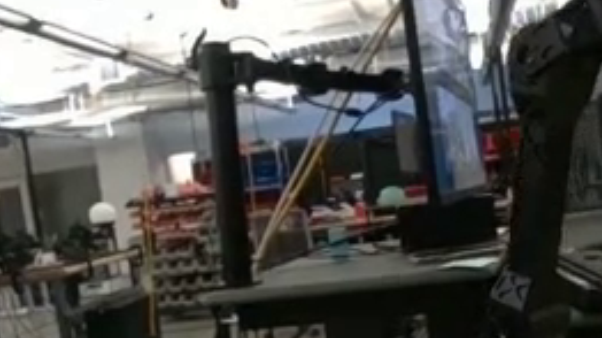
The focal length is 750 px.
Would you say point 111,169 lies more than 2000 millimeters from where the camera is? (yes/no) Yes.
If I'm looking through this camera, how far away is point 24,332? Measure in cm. 446.0
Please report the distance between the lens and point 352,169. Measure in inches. 145.5
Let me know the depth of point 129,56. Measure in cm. 517.7
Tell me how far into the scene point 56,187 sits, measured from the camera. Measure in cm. 515.7
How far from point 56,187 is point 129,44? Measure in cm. 106.7
